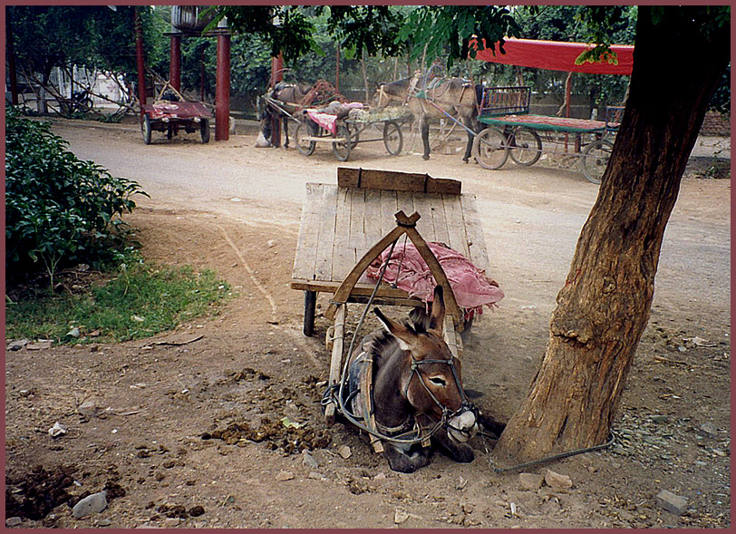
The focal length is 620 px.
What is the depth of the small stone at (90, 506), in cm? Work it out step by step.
Edges: (71, 511), (107, 499)
Physical size ≈ 16.9 cm
Size in pixels = sqrt((107 - 71)^2 + (511 - 499)^2) = 38 px
Distance from the camera = focal length * physical size / size in pixels = 620 * 16.9 / 38 = 275.7 cm
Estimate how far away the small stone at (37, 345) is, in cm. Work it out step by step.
Edges: (26, 345), (52, 344)
Physical size ≈ 20.6 cm
Size in pixels = sqrt((52 - 26)^2 + (345 - 344)^2) = 26 px
Distance from the camera = focal length * physical size / size in pixels = 620 * 20.6 / 26 = 491.2 cm
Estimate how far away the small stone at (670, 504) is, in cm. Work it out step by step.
Edges: (655, 496), (687, 509)
Physical size ≈ 16.7 cm
Size in pixels = sqrt((687 - 655)^2 + (509 - 496)^2) = 35 px
Distance from the camera = focal length * physical size / size in pixels = 620 * 16.7 / 35 = 295.8 cm
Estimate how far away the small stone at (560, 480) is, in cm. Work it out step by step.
Edges: (544, 477), (573, 486)
Physical size ≈ 15.4 cm
Size in pixels = sqrt((573 - 544)^2 + (486 - 477)^2) = 30 px
Distance from the camera = focal length * physical size / size in pixels = 620 * 15.4 / 30 = 318.3 cm
